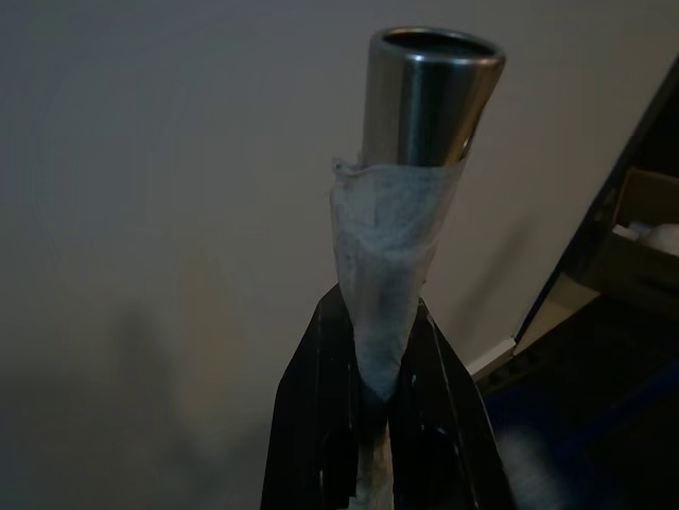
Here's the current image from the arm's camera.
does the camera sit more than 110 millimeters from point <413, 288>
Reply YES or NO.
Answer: NO
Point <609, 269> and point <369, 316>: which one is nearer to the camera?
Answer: point <369, 316>
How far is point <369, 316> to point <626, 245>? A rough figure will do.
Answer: ~1039 millimeters
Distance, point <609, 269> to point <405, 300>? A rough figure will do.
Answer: ~1074 millimeters
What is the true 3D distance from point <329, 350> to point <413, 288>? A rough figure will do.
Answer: ~19 millimeters
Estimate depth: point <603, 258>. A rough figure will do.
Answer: ~943 millimeters
